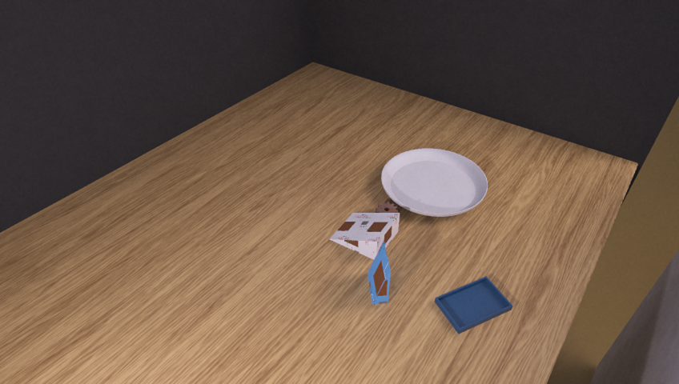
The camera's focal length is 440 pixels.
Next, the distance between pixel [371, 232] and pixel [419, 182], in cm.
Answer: 25 centimetres
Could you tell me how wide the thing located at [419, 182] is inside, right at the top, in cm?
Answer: 25 centimetres
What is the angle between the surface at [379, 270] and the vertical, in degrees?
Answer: 17 deg
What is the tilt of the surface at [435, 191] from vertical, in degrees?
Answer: 90 deg
